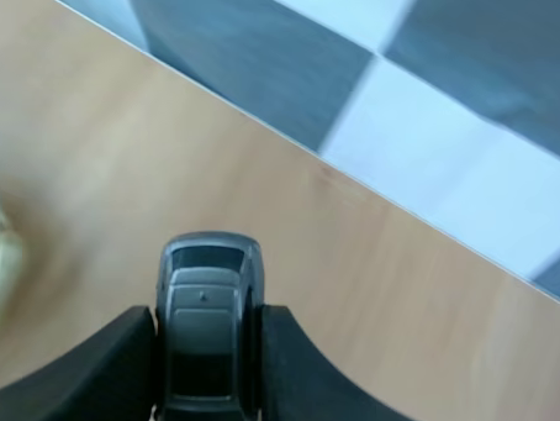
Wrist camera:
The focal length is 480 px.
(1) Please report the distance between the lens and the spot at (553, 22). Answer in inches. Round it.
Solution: Close to 8 in.
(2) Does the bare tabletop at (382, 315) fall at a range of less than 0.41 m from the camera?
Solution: yes
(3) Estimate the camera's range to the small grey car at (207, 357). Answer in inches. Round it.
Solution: Maybe 4 in.
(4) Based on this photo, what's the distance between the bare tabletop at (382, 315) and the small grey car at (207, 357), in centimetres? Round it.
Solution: Approximately 20 cm.
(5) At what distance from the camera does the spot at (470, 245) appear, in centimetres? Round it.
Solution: About 31 cm.
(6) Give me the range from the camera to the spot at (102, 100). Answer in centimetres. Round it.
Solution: The camera is 30 cm from the spot at (102, 100).
